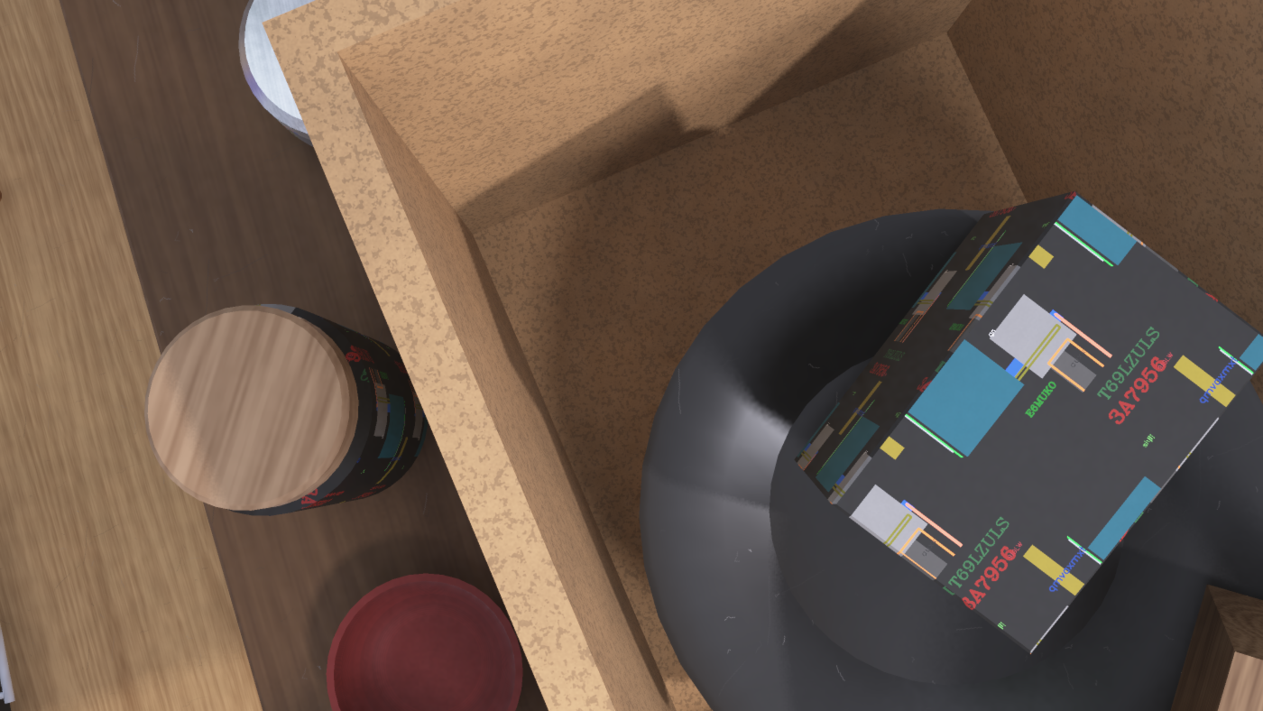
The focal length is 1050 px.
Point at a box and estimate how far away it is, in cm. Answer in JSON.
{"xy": [1031, 409], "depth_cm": 26.6}
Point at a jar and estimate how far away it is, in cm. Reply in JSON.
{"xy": [281, 411], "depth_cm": 33.8}
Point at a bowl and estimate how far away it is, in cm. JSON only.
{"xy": [425, 650], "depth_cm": 45.1}
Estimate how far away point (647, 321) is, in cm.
46.4
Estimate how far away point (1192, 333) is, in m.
0.264
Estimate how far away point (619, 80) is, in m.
0.354
